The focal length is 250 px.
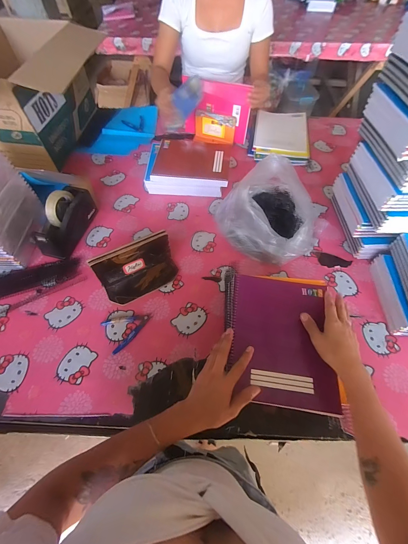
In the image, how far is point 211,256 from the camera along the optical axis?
2.431ft

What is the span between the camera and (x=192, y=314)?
64.4cm

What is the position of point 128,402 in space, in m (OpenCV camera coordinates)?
(-0.164, 0.283, 0.536)

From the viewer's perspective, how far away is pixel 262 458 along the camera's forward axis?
122.6 cm

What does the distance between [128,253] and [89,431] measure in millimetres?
398

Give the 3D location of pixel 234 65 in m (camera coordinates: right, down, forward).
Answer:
(0.132, -0.881, 1.054)

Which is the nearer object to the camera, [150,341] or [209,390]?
[209,390]

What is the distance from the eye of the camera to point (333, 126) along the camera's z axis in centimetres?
112.6

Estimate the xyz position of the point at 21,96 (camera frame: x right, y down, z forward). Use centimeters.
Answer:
(-53.2, -51.2, 71.9)

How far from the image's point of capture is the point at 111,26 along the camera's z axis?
1.89 metres

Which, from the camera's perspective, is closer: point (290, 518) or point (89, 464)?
point (89, 464)

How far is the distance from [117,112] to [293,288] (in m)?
1.16

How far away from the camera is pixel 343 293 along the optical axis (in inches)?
26.80

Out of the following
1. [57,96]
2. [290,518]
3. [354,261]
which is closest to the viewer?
[354,261]

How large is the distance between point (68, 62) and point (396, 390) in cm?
140.5

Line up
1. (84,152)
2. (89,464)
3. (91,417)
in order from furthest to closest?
1. (84,152)
2. (91,417)
3. (89,464)

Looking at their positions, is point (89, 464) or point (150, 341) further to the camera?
point (150, 341)

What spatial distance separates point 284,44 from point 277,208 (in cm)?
180.1

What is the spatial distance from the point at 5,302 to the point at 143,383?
43.0 centimetres

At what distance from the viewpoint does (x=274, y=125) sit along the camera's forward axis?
104.5 cm

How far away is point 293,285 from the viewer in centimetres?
55.3

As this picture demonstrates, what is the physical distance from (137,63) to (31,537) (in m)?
2.54

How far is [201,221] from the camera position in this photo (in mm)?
812
